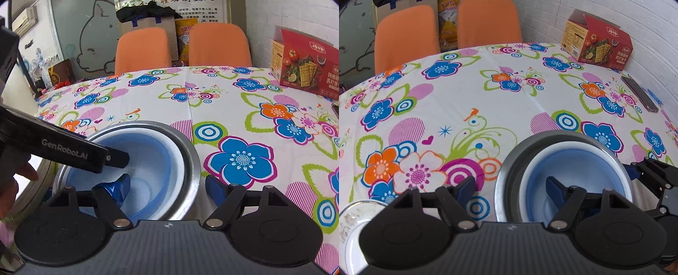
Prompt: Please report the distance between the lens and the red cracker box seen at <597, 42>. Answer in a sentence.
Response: Along the camera's viewing axis, the red cracker box seen at <597, 42> is 34.5 centimetres out.

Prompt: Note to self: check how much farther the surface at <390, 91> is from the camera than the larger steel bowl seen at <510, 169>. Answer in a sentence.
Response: Measured from the camera, the surface at <390, 91> sits behind the larger steel bowl seen at <510, 169> by 10.8 centimetres.

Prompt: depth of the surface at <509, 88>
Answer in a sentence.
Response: The camera sees the surface at <509, 88> at a depth of 27.0 centimetres.

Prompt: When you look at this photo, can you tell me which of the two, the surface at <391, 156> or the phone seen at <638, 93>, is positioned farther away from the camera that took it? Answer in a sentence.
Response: Comparing the phone seen at <638, 93> and the surface at <391, 156>, the more distant object is the phone seen at <638, 93>.

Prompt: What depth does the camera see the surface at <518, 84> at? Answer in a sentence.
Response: The surface at <518, 84> is at a depth of 28.0 centimetres.

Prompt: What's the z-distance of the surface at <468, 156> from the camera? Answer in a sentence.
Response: The camera sees the surface at <468, 156> at a depth of 18.2 centimetres.

